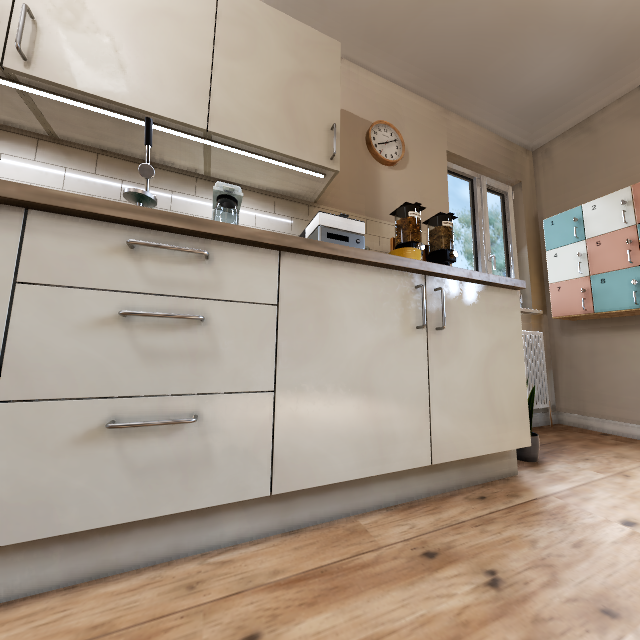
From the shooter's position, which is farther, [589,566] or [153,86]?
[153,86]

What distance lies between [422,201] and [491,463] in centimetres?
168.3

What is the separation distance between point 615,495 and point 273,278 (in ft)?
5.273

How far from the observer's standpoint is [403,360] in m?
0.987

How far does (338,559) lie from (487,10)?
2735 millimetres

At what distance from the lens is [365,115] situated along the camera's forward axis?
1.821 meters

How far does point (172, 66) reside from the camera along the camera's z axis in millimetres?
1044

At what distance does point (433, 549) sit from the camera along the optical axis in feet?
2.502

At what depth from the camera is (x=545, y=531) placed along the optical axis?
2.788 feet

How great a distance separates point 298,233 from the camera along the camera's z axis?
1.523 m

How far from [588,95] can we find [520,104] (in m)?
0.465

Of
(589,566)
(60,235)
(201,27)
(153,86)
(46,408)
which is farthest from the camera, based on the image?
(201,27)

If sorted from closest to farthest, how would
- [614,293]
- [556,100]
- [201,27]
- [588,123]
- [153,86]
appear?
[153,86] < [201,27] < [614,293] < [556,100] < [588,123]

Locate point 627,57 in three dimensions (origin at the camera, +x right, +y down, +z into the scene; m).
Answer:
(2.045, -1.746, 1.770)

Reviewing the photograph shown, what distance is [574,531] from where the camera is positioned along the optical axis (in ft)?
2.796

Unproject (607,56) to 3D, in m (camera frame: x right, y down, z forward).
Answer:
(1.908, -1.749, 1.766)

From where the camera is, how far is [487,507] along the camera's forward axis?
980mm

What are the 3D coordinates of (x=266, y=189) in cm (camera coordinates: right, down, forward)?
(-29.5, -71.9, 146.6)

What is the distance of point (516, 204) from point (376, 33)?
6.061ft

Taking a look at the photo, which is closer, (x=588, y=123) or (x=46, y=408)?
(x=46, y=408)

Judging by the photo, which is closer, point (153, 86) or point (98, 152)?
point (153, 86)

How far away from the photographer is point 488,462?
1.193 meters

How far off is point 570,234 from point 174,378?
275.0 cm
